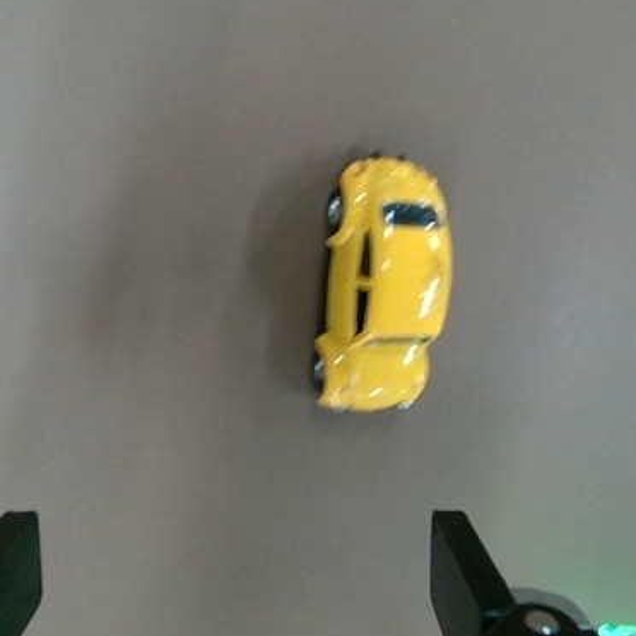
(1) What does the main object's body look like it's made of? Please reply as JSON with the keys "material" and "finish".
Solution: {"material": "painted metal or plastic", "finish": "glossy"}
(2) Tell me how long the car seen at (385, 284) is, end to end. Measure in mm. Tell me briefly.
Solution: close to 103 mm
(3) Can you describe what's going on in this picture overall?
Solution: A small yellow toy car with a rounded, classic shape sits on a plain grey surface, seen from above. Two dark gripper fingers poke in at the bottom corners, and there is a green glow at the lower right. The rest of the surface is empty apart from soft shadows.
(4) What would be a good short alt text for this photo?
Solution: Yellow toy car below a robot gripper
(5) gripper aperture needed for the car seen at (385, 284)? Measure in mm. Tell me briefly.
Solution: 49 mm wide.
